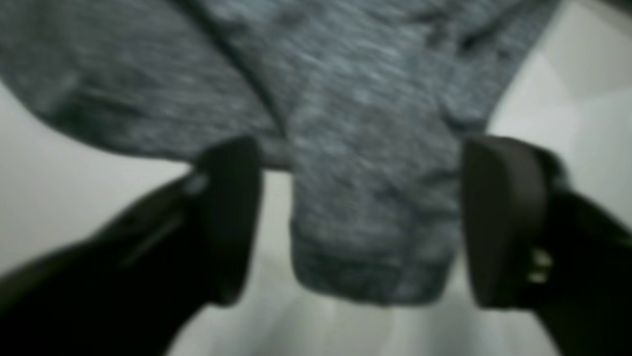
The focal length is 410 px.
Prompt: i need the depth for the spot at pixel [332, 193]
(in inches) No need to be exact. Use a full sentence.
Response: From the lens, the spot at pixel [332, 193] is about 6 inches away.

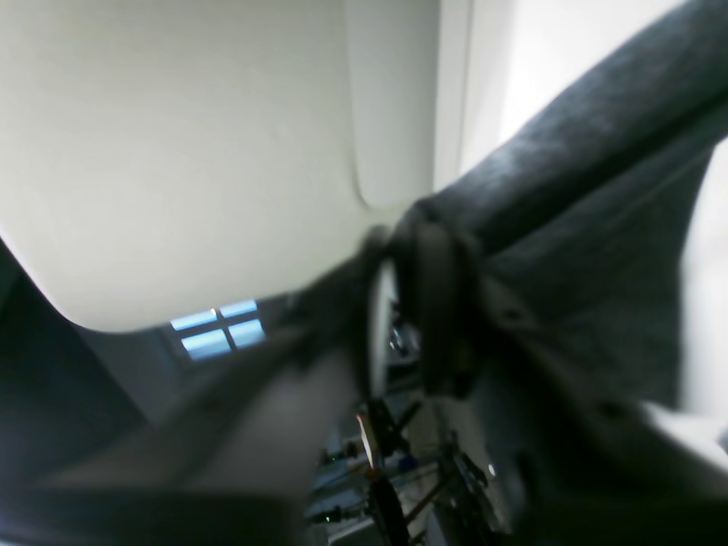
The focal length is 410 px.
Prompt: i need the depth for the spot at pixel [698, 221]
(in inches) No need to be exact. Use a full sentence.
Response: From the lens, the spot at pixel [698, 221] is about 7 inches away.

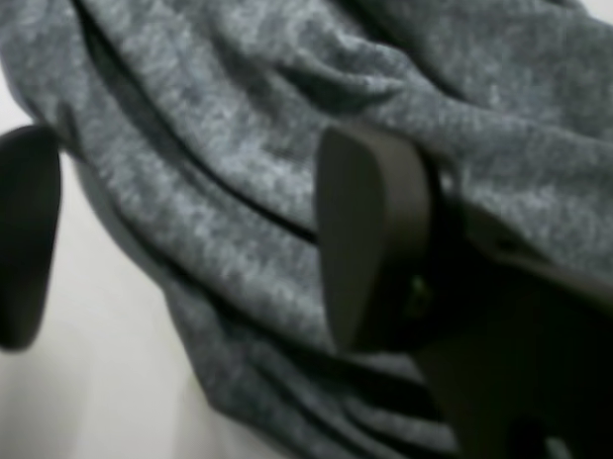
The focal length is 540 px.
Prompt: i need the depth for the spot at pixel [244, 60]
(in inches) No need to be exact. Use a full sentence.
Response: From the lens, the spot at pixel [244, 60] is about 7 inches away.

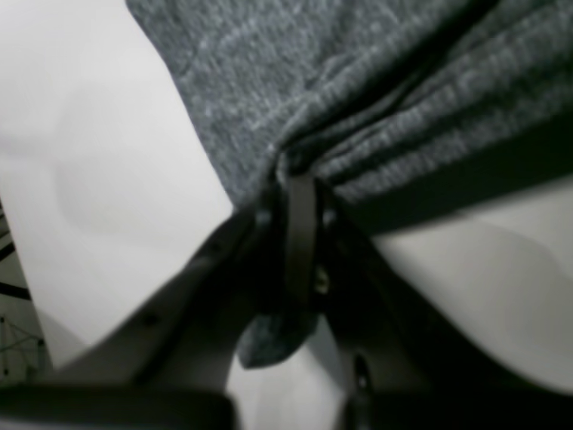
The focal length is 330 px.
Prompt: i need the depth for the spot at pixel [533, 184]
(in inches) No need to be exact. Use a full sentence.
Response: From the lens, the spot at pixel [533, 184] is about 4 inches away.

